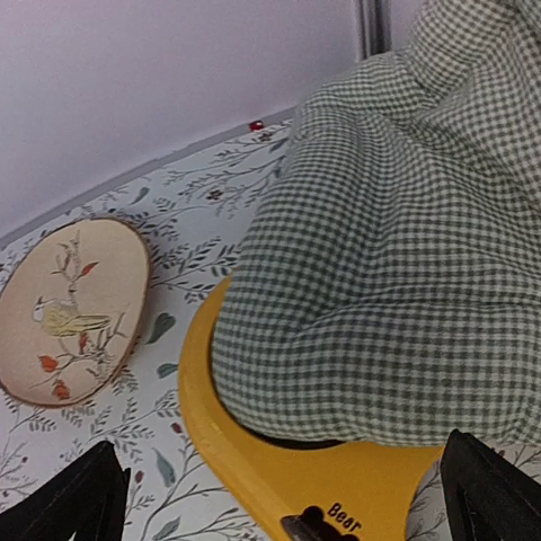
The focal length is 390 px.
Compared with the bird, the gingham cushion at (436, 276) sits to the right in the photo.
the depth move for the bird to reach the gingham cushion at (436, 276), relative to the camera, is closer
